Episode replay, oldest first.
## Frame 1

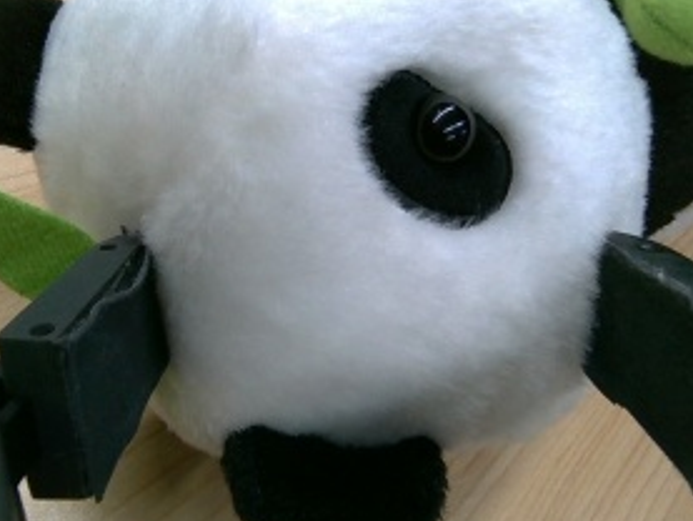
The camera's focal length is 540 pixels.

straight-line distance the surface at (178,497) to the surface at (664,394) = 4.1 in
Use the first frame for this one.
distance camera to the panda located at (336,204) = 2.9 in
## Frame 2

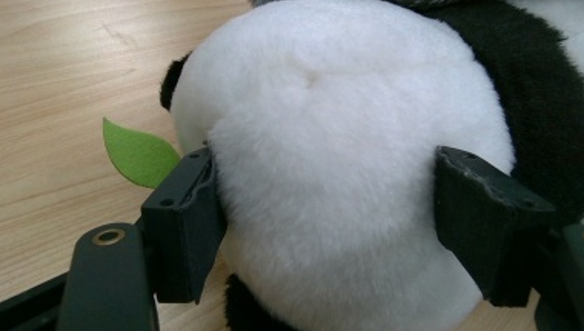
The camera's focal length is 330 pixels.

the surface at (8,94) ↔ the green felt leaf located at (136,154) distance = 3.1 in
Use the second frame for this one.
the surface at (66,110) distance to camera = 7.4 in
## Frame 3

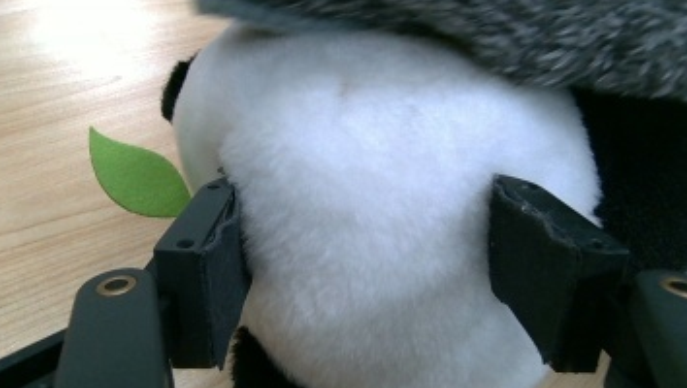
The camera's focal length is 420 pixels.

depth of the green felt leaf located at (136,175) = 7.1 in
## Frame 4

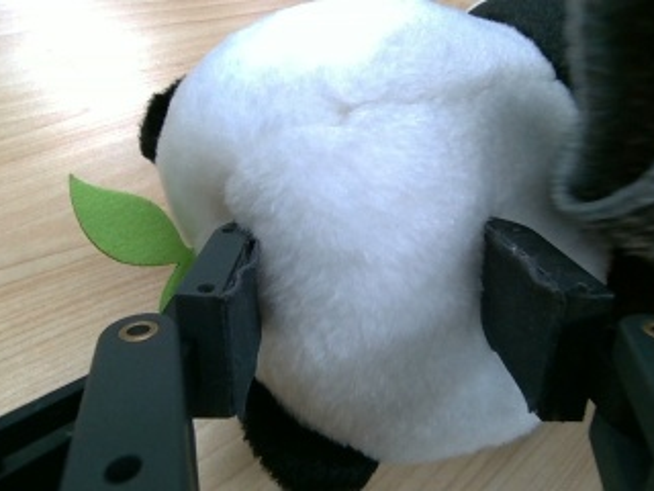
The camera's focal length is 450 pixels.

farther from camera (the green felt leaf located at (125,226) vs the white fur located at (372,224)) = the green felt leaf
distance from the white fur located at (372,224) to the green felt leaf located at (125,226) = 5.1 in
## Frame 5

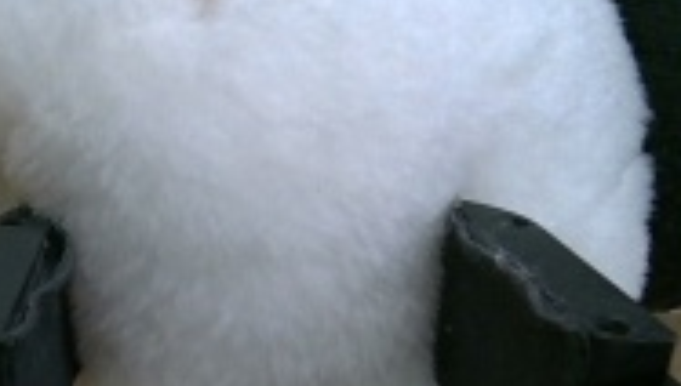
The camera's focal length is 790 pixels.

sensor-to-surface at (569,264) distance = 3.4 in
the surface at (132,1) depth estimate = 3.6 in
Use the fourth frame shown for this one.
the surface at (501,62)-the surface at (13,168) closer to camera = the surface at (501,62)
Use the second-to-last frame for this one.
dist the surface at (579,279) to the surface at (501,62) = 2.2 in
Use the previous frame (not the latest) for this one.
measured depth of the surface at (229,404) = 3.0 in
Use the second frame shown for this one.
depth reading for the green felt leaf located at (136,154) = 7.1 in
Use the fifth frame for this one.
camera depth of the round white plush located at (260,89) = 3.5 in
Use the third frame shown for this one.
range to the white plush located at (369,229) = 3.0 in
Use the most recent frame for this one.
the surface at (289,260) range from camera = 3.5 in
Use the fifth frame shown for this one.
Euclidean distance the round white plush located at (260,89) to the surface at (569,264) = 1.5 in
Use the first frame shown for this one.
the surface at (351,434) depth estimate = 3.3 in
